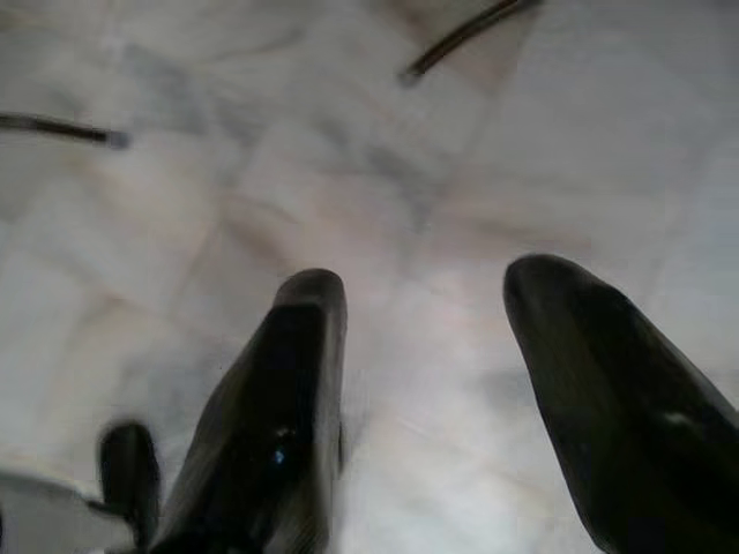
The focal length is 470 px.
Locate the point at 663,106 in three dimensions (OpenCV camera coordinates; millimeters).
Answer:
(492, -290, 815)

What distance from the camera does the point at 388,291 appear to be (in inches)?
26.42

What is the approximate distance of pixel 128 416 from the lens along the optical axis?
2.137 feet

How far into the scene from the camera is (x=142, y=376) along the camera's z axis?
0.66 metres

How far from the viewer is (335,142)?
73.0cm

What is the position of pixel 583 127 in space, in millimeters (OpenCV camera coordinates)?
(347, -248, 796)

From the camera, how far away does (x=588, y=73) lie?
810 millimetres

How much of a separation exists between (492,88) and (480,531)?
654 millimetres

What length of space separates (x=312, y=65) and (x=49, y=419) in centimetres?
66.6

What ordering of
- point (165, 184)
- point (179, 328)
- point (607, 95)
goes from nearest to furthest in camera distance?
1. point (179, 328)
2. point (165, 184)
3. point (607, 95)

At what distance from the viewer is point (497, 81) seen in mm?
769

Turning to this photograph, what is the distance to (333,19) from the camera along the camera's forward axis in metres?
0.79

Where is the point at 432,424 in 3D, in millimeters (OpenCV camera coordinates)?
(74, 201, 634)

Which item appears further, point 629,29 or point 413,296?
point 629,29

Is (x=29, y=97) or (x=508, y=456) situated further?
(x=29, y=97)

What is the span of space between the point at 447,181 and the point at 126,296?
0.50 metres

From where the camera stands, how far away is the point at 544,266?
0.304 ft

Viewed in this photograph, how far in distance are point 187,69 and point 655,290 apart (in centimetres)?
83.4

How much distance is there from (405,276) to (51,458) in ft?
1.82

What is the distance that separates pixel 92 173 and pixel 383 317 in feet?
1.74

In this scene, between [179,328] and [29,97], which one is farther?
[29,97]

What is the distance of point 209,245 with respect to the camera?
69.1cm

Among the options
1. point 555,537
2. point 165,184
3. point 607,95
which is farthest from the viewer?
point 607,95
